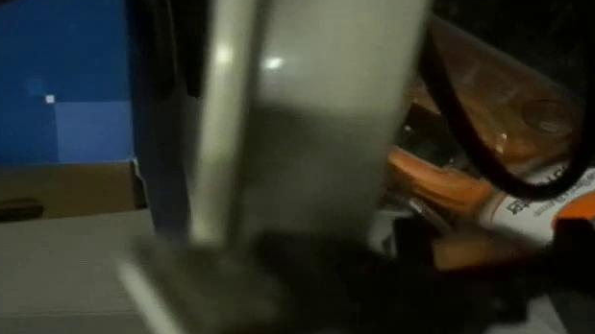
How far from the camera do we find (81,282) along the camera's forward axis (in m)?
0.327

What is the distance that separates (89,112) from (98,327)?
5.04 inches

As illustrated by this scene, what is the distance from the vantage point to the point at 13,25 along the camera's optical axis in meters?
0.243

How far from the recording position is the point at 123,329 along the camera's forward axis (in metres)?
0.333

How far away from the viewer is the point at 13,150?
0.254m

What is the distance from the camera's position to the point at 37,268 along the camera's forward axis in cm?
32.7

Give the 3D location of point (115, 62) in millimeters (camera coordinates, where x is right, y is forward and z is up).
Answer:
(-60, 245, 34)

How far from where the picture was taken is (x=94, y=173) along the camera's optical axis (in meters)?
0.257

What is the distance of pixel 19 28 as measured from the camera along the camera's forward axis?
9.59 inches

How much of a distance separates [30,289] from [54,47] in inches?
5.30

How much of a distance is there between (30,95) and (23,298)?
0.405 feet

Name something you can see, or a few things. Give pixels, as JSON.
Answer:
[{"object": "black cable", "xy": [535, 187]}]

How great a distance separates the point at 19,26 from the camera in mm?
243

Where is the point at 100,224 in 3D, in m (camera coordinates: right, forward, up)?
(-0.086, 0.318, -0.026)
